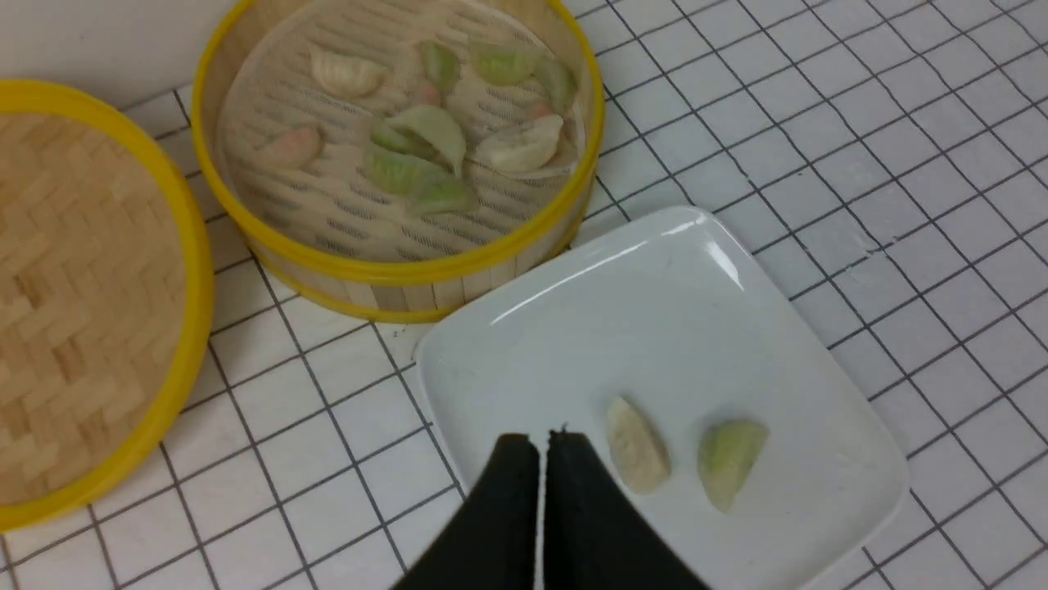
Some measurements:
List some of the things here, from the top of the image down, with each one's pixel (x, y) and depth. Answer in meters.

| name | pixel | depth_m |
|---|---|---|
| green dumpling | [495, 65] | 0.515 |
| green dumpling | [441, 66] | 0.514 |
| white dumpling | [340, 75] | 0.499 |
| green dumpling | [559, 83] | 0.504 |
| white dumpling | [527, 147] | 0.478 |
| bamboo steamer basket | [349, 248] | 0.463 |
| bamboo steamer basket | [106, 274] | 0.444 |
| white square plate | [664, 310] | 0.484 |
| green dumpling | [729, 451] | 0.427 |
| white dumpling | [640, 457] | 0.424 |

